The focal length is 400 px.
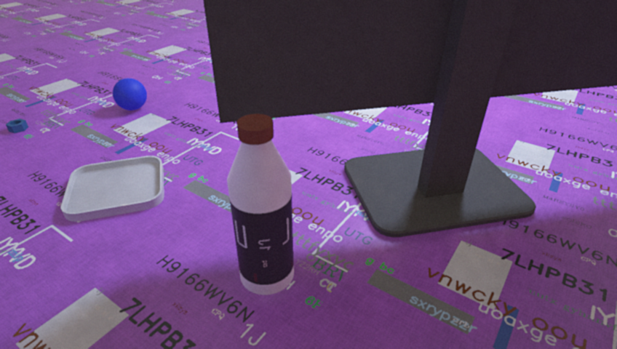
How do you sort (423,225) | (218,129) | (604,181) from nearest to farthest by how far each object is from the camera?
1. (423,225)
2. (604,181)
3. (218,129)

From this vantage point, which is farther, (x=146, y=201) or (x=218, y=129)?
(x=218, y=129)

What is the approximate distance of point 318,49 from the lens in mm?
413

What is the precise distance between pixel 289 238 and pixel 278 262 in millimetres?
27

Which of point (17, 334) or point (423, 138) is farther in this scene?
point (423, 138)

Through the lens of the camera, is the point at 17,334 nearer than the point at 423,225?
Yes

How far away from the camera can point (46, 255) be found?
456mm

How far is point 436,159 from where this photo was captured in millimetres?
495

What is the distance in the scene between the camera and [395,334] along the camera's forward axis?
37.6 centimetres

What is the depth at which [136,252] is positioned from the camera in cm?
46.0

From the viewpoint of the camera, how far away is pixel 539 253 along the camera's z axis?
1.515 feet

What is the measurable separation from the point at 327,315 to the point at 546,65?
38.7 centimetres

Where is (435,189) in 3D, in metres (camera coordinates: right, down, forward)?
(0.164, 0.019, 0.524)

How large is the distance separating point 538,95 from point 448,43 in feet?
1.647

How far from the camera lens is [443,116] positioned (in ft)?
1.512

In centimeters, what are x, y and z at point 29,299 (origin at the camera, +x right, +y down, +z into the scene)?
(-28.1, 12.6, 40.7)

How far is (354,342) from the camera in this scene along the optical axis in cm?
37.0

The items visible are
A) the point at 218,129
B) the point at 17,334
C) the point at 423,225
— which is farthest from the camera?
the point at 218,129

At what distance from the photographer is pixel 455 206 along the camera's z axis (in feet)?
1.689

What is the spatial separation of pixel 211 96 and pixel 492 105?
553 mm

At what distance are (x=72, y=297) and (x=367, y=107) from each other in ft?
1.218

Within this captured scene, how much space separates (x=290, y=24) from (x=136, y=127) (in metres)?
0.424

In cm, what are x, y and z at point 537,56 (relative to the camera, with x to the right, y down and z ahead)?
(26.8, -13.8, 47.3)
